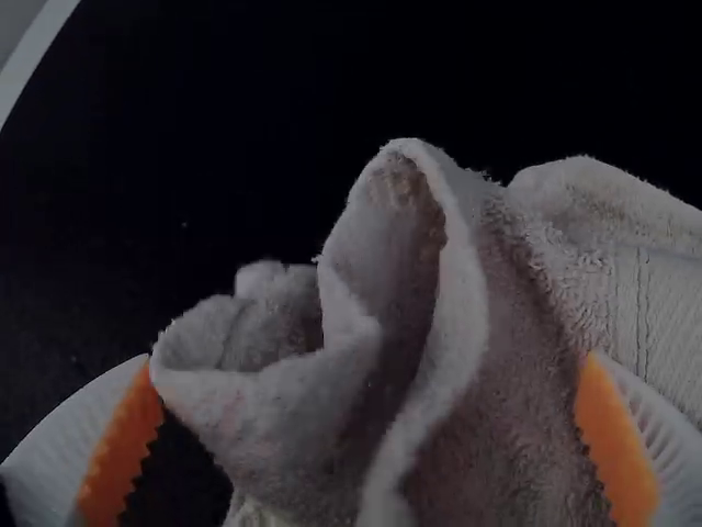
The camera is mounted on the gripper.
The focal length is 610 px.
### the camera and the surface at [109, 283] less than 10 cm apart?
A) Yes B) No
B

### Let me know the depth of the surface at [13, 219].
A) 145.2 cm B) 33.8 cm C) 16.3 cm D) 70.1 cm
B

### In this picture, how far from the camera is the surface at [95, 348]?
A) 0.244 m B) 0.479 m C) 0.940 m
A

